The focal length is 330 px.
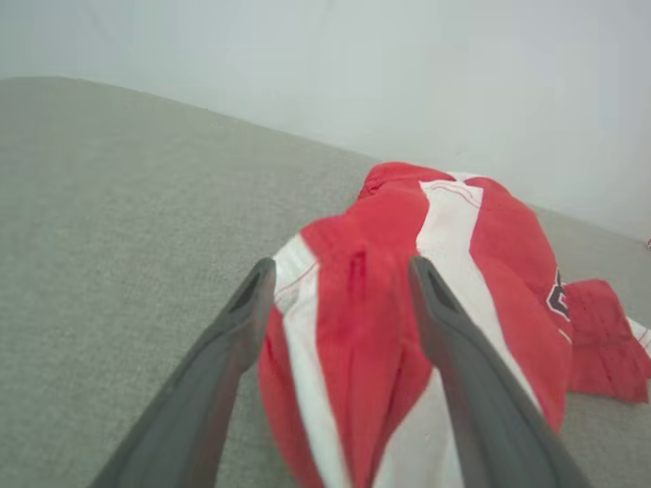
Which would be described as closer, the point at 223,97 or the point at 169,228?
the point at 169,228

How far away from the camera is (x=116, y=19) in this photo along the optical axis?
1.529 feet

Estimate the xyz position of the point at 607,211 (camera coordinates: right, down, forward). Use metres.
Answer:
(0.543, -0.063, 0.594)

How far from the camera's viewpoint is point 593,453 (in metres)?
0.158

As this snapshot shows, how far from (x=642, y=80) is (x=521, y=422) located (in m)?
0.670

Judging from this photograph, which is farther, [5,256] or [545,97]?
[545,97]

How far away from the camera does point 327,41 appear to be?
47.0cm

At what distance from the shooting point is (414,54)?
472 mm

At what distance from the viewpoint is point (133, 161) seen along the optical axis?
0.242 metres

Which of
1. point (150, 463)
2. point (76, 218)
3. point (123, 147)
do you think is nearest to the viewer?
point (150, 463)

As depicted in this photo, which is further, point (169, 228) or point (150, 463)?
point (169, 228)

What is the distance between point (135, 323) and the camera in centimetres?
15.2

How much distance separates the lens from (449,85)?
1.612 feet

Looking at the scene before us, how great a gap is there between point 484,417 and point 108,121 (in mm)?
339

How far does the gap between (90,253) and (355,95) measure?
1.452ft

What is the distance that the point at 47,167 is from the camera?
0.217m

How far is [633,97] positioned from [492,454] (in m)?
0.677

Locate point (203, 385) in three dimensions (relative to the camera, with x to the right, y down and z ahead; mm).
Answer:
(-25, 29, 65)

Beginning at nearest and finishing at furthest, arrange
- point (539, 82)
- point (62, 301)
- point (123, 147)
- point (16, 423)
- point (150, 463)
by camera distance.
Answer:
point (150, 463)
point (16, 423)
point (62, 301)
point (123, 147)
point (539, 82)

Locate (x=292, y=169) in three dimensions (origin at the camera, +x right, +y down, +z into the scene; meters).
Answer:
(-0.028, -0.066, 0.293)

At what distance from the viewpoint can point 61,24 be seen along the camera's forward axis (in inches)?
18.51

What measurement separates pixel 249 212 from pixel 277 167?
0.075 metres

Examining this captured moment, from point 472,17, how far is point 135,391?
0.558 m
